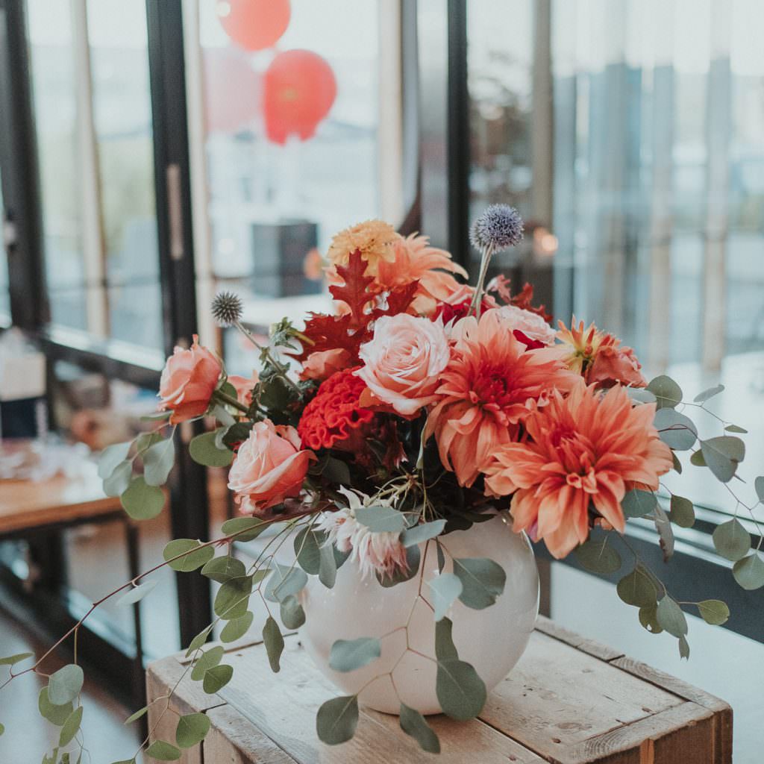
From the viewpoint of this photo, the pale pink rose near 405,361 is 3.9ft away.
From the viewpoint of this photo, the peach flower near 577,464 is 3.7ft away.
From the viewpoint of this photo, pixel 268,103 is 13.8ft away.
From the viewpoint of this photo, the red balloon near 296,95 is 13.4ft away.
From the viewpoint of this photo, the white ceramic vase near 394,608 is 4.1ft away.
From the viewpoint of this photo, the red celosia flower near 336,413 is 4.0ft away.
